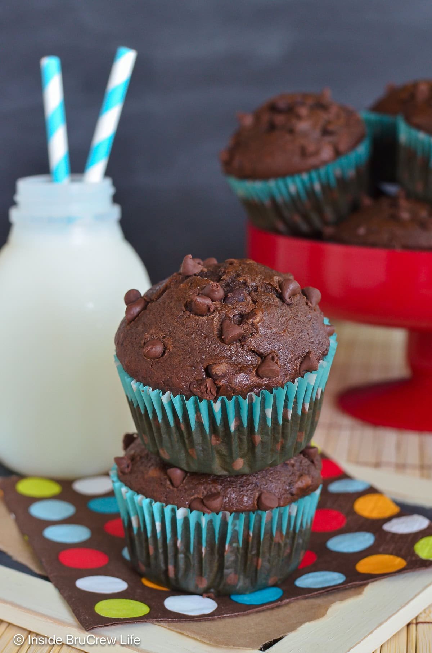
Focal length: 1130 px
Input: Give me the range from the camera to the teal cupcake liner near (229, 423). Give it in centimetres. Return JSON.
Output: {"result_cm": 34.1}
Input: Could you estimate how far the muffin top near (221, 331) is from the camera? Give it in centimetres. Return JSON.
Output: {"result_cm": 34.0}
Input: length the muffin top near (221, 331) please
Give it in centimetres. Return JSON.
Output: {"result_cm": 6.5}
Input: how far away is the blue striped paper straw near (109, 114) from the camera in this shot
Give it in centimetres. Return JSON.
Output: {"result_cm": 43.3}
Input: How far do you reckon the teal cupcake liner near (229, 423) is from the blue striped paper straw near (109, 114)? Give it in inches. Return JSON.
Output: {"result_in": 5.9}
